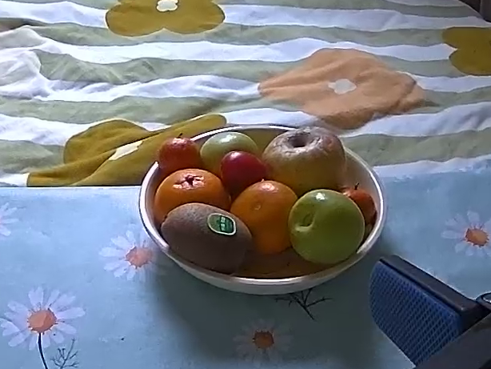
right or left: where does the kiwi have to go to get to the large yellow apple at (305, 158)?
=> right
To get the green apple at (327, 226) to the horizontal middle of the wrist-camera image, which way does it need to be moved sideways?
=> left
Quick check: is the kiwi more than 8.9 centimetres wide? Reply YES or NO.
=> NO
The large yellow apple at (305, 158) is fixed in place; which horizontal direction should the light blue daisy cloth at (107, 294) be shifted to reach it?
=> right
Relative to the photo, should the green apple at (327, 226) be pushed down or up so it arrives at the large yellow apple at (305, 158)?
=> up
